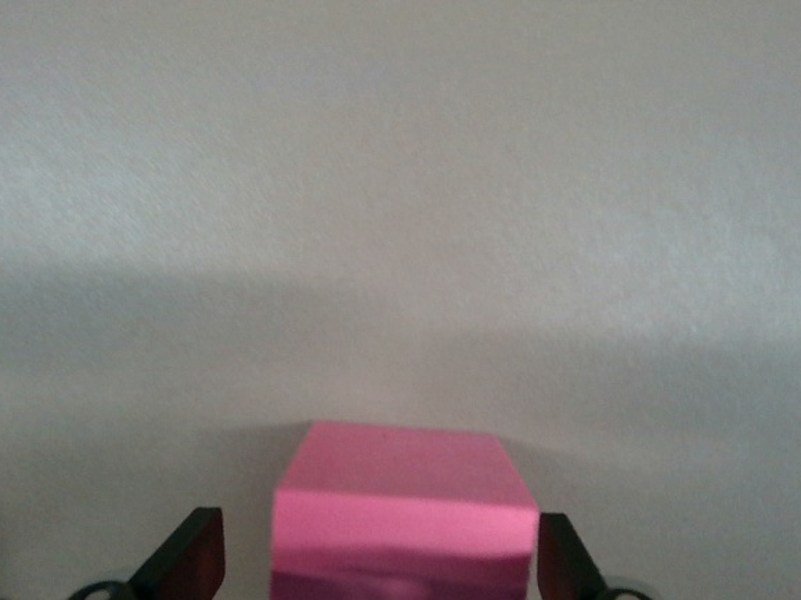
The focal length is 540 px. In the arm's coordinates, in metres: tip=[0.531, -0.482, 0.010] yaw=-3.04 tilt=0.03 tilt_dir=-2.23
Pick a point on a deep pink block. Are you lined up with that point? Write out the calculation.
Deep pink block: pixel (403, 548)
Spot straight below the gripper: (381, 540)
Offset right in the picture ≈ 0.007 m
Offset up in the picture ≈ 0.018 m
Picture right, in the arm's axes = (cos(yaw), sin(yaw)) = (cos(-3.04), sin(-3.04)) = (-0.995, -0.101)
Picture up, in the arm's axes = (-sin(yaw), cos(yaw)) = (0.101, -0.995)
Move = offset right * picture right + offset up * picture up = 0.007 * (-0.995, -0.101) + 0.018 * (0.101, -0.995) = (-0.005, -0.019) m
New position = tip + move = (0.531, -0.482) + (-0.005, -0.019) = (0.526, -0.501) m
Distance to move = sqrt((-0.005)^2 + (-0.019)^2) = 0.01965 m
Lined up (within 0.02 m)? 0.01965 < 0.02, so yes
